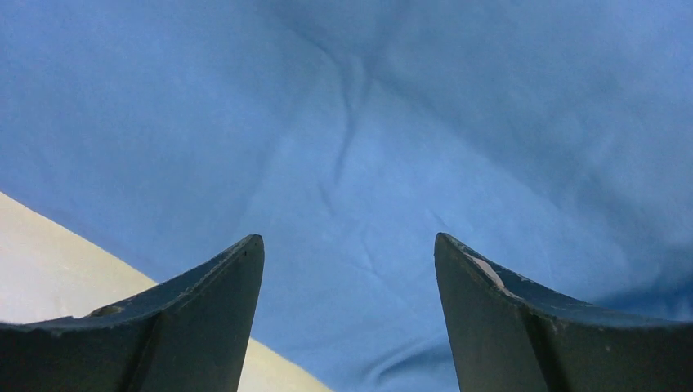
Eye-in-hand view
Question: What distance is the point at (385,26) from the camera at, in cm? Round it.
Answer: 18 cm

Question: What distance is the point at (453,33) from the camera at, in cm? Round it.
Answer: 18 cm

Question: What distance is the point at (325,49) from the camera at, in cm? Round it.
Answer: 19 cm

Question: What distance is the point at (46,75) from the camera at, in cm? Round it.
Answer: 23 cm

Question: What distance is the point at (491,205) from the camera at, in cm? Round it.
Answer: 23 cm

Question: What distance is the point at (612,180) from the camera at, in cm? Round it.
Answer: 21 cm

